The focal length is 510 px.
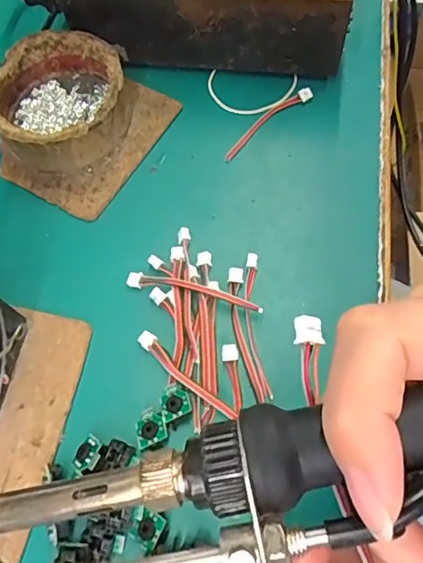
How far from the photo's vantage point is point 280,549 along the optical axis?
116mm

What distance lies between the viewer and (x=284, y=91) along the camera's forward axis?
0.342 metres

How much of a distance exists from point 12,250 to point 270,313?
0.505 ft

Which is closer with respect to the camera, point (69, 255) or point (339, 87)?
point (69, 255)

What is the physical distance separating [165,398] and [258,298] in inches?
2.79

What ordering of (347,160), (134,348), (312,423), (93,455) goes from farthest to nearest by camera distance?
(347,160) → (134,348) → (93,455) → (312,423)

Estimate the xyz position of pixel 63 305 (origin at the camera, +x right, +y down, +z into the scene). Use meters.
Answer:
(-0.082, 0.012, 0.289)

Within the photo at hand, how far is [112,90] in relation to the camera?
29.0 cm

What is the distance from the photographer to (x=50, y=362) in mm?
278

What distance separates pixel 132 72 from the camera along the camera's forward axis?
1.114ft

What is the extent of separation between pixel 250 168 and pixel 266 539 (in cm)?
23.3

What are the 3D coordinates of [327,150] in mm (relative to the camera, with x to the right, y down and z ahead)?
(74, -83, 318)

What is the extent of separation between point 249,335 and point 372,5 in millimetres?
272

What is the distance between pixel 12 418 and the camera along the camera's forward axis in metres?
0.269

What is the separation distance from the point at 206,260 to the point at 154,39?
15.1cm

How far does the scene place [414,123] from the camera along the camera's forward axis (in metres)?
0.998

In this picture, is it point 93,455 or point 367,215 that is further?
point 367,215

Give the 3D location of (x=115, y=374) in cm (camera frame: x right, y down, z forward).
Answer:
(-4.9, 4.6, 27.6)

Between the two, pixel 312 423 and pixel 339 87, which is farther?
pixel 339 87

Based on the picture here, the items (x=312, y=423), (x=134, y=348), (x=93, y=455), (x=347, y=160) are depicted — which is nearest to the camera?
(x=312, y=423)

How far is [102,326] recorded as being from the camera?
11.17 inches

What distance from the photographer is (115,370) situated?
0.276m

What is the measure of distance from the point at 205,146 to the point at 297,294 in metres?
0.111
